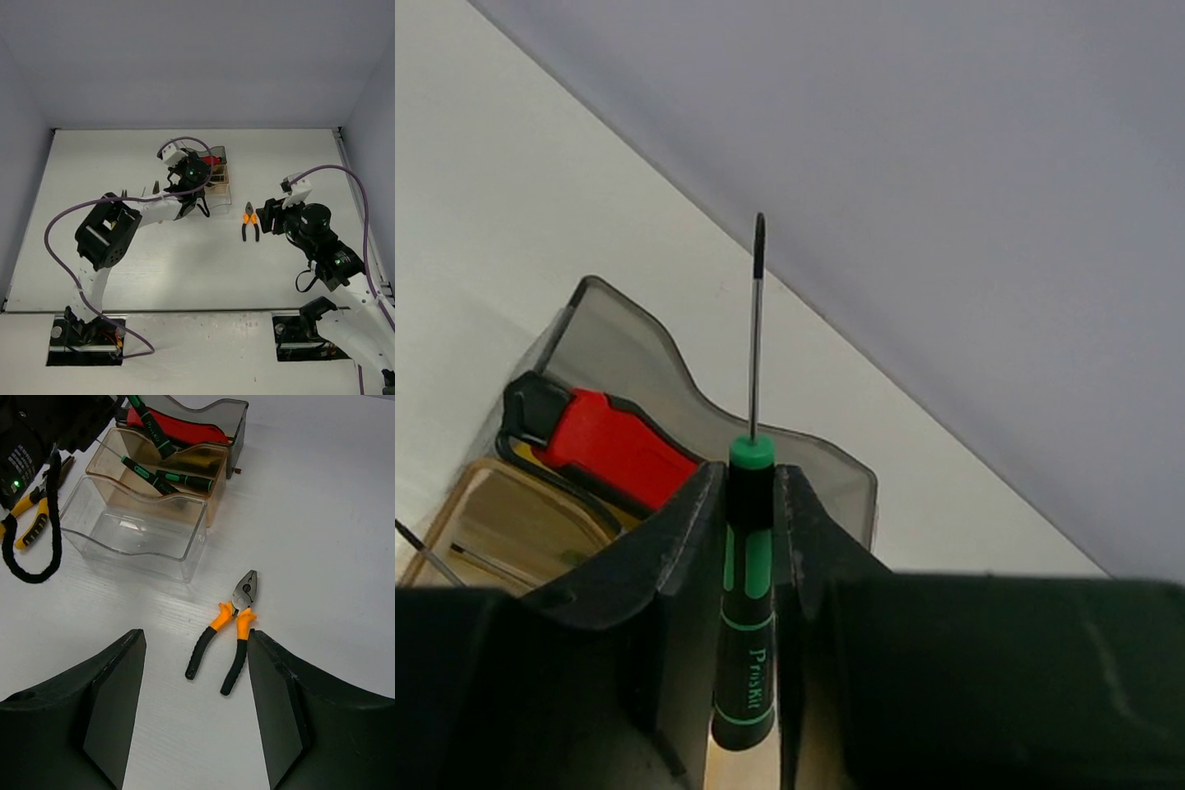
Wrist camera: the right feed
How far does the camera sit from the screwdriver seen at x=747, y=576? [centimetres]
13.8cm

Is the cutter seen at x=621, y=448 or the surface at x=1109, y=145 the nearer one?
the cutter seen at x=621, y=448

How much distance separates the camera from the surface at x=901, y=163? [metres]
0.372m

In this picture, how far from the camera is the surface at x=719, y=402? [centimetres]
34.3cm

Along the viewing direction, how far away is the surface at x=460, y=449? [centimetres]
23.9cm

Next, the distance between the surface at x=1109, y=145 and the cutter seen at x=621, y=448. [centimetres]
29.6cm

